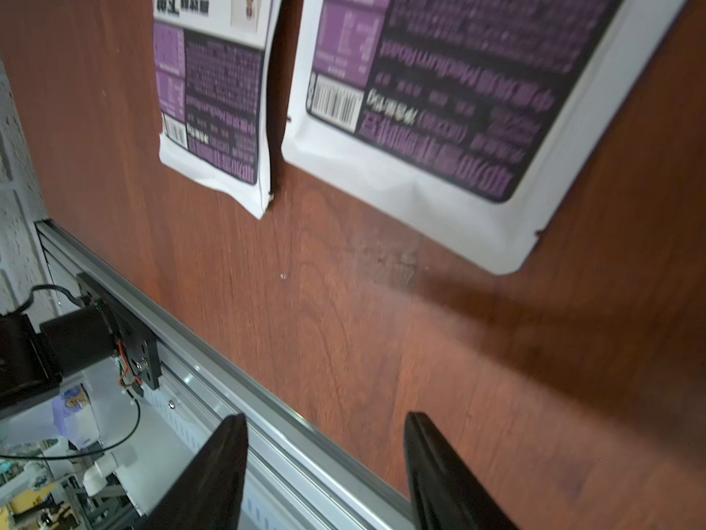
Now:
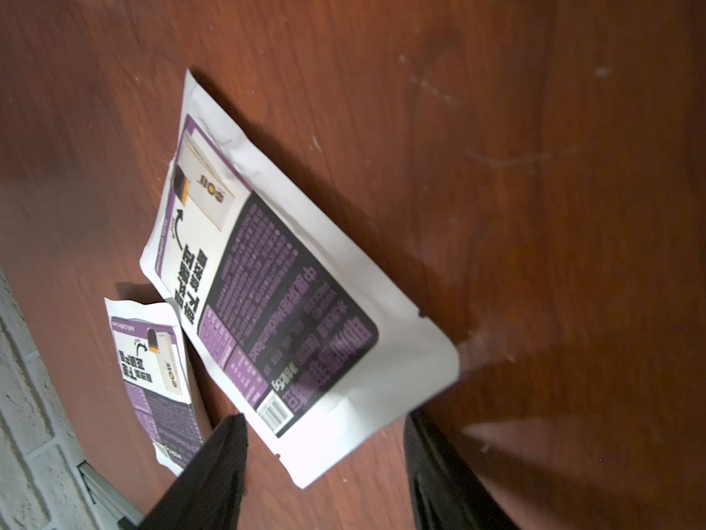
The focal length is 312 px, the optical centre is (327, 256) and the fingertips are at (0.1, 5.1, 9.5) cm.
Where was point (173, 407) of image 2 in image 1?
[230, 54]
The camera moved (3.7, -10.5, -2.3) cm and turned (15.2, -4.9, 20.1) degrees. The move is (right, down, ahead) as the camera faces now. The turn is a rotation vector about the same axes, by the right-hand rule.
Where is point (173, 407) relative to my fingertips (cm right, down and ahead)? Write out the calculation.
Same point in image 1: (230, 54)
Lens distortion: small, but non-square pixels can throw off triangulation
Depth by eye ≈ 17.4 cm
Right of the camera ≈ -8.5 cm
Down from the camera ≈ 7.9 cm
From the fingertips = (right, down, depth) - fingertips = (-8.5, 7.9, 17.4) - (0.1, 5.1, 9.5) = (-8.6, 2.8, 7.9) cm
If I closed now, would that point be between the fingertips? no
